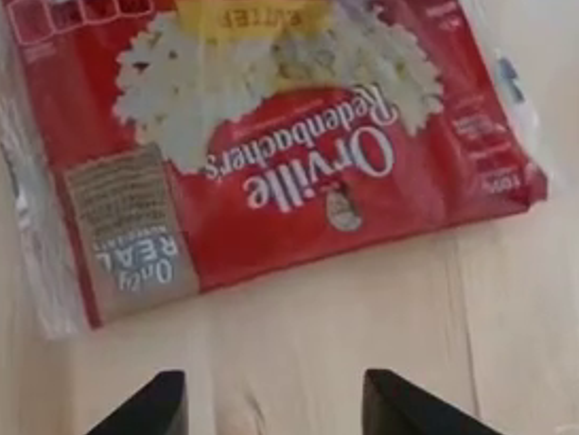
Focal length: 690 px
(1) Let me know the depth of the surface at (9, 43).
Solution: approx. 20.4 cm
(2) How much distance lies between the surface at (215, 259) and the surface at (365, 296), point to point?
Solution: approx. 5.8 cm
(3) Give me the depth of the surface at (476, 215).
Solution: approx. 23.9 cm
